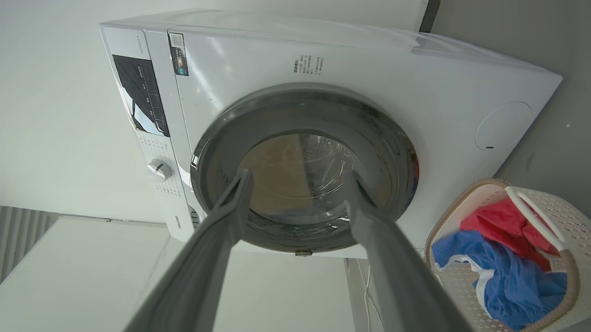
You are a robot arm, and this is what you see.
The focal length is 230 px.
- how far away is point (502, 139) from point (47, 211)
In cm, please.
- It's about 230.8 centimetres.
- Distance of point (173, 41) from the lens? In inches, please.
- Roughly 14.0 inches.
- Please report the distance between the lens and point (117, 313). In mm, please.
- It's roughly 987 millimetres from the lens.
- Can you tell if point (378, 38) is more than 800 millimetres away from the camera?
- no
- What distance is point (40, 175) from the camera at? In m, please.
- About 1.276 metres from the camera.
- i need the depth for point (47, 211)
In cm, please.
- 143.1 centimetres.
